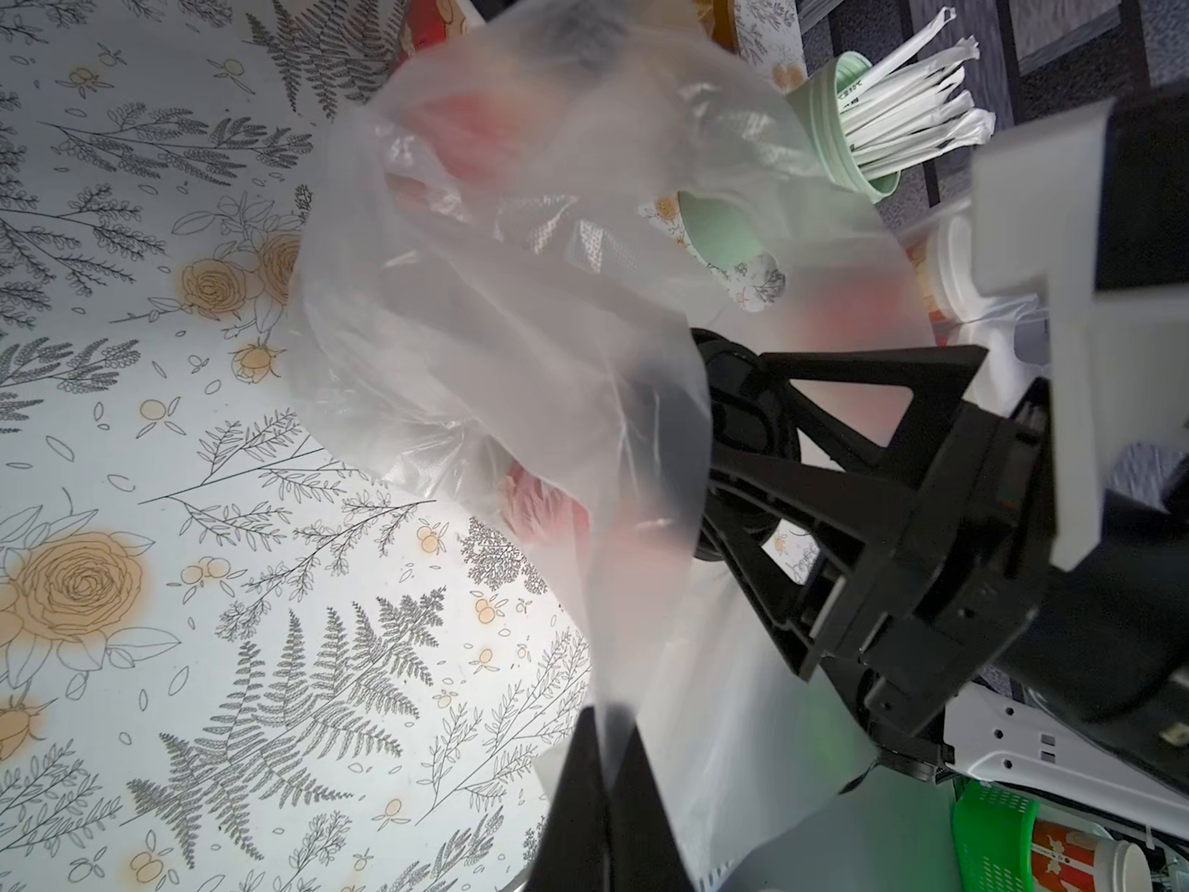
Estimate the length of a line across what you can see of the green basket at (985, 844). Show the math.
True span ≈ 9.9 cm
Edge pixels: (953, 835), (1030, 840)
Apparent span = √((1030 − 953)² + (840 − 835)²) = 77 px
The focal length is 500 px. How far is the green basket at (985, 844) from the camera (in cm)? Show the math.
Depth = focal length × true span ÷ apparent span = 500 × 9.9 ÷ 77 = 64.3 cm
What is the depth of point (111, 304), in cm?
23.4
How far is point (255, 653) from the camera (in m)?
0.256
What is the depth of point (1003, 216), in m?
0.094
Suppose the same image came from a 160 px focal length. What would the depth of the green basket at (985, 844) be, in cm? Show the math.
Depth = focal length × true span ÷ apparent span = 160 × 9.9 ÷ 77 = 20.6 cm
